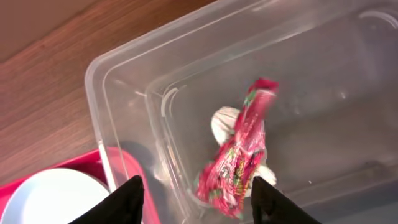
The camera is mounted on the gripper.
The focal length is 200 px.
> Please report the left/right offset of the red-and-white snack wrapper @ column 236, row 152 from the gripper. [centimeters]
Right: 3.4 centimeters.
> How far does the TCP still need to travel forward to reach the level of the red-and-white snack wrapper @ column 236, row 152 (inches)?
Around 2.8 inches.
